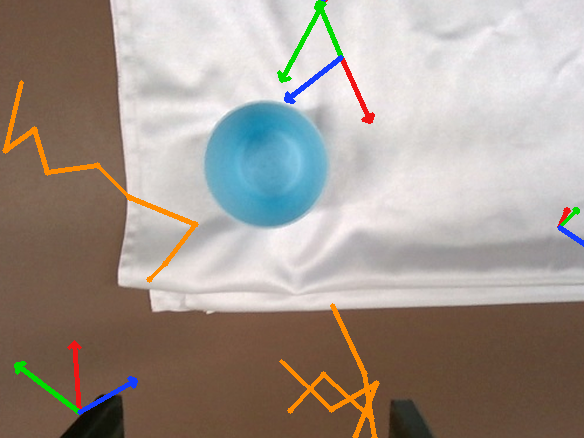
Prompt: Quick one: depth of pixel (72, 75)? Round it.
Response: about 35 cm

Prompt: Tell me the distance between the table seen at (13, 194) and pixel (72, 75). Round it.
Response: about 11 cm

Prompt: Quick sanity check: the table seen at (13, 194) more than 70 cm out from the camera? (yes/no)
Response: no

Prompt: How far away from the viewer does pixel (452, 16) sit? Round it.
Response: about 35 cm

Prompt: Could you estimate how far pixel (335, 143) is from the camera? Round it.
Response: about 36 cm

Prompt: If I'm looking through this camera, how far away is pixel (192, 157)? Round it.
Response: about 36 cm

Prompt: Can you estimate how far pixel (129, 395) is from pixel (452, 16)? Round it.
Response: about 40 cm

